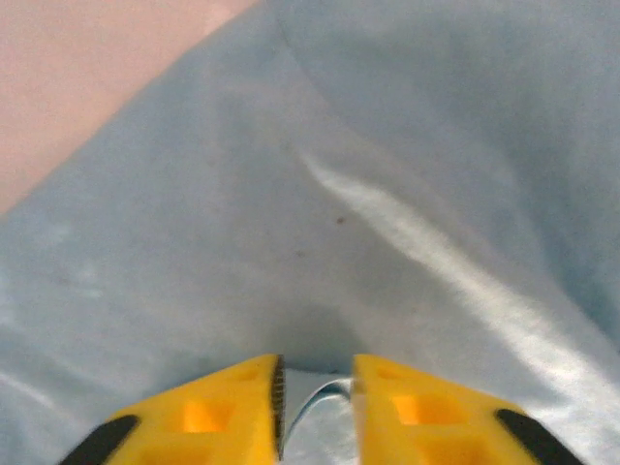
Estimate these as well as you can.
Now find how far point 371,95 is from point 445,220. Report lengths in cm. Roughly is fine. Reply in plain English.
In the real scene, point 445,220 and point 371,95 are separated by 4 cm, point to point.

Looking at this photo, would you say point 116,77 is nearer to the camera than point 119,348? True or false?
True.

the depth at point 371,95? Report lengths in cm. Roughly is fine. Reply in plain English.
The distance from the camera to point 371,95 is 10 cm.

Depth estimate for point 306,277, please. Report lengths in cm. Roughly is fine. Reply in plain English.
The range from the camera to point 306,277 is 12 cm.

